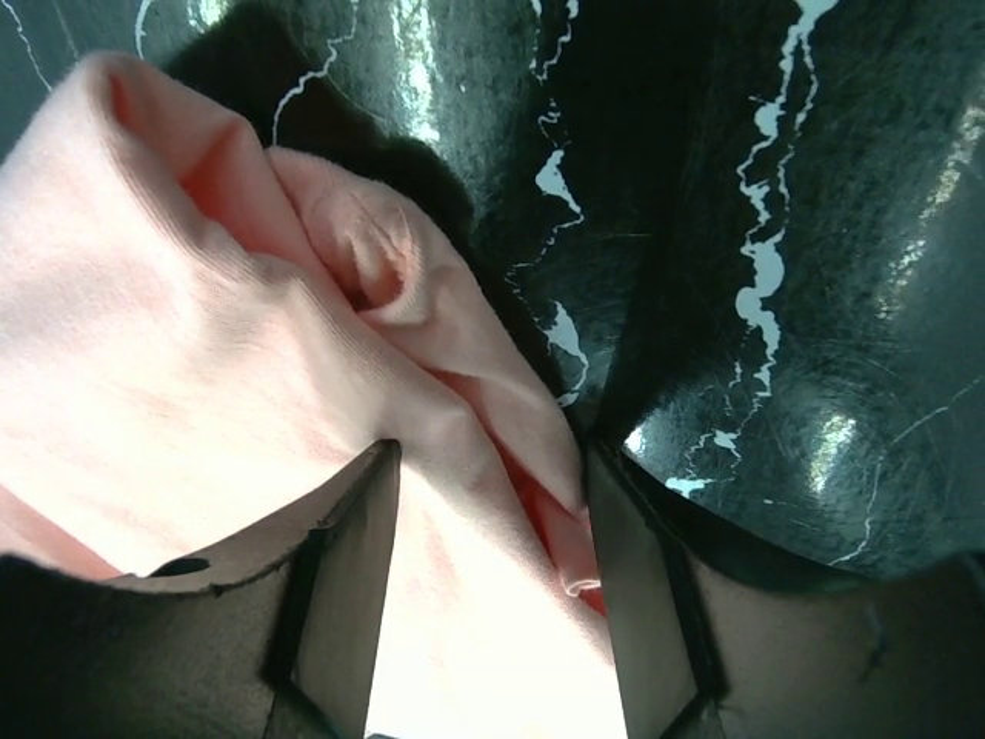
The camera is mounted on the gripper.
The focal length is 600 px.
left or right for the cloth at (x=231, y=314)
left

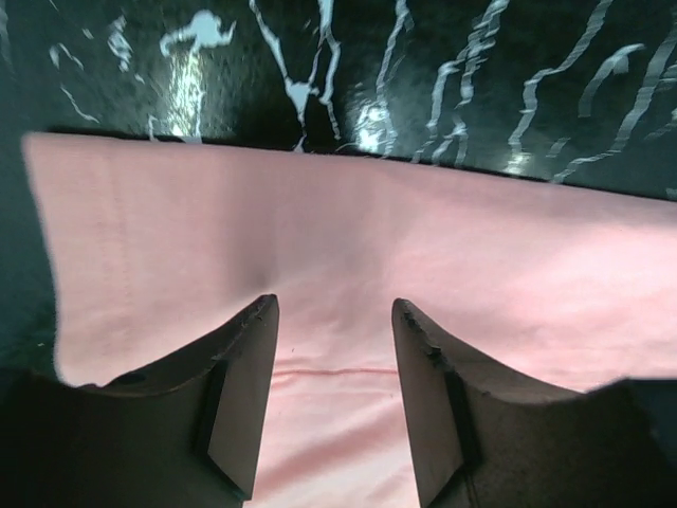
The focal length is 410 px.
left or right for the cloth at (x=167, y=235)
left

